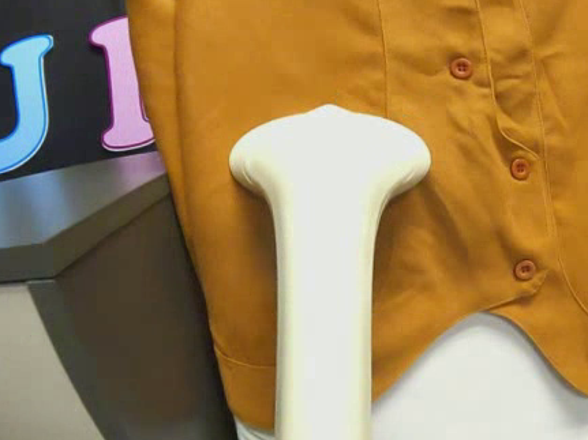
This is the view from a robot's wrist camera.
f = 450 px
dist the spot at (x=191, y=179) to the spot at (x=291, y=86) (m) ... 0.095
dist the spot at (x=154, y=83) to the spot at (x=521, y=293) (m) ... 0.307
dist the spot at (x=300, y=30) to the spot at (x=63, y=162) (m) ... 0.728
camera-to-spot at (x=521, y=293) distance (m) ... 0.286
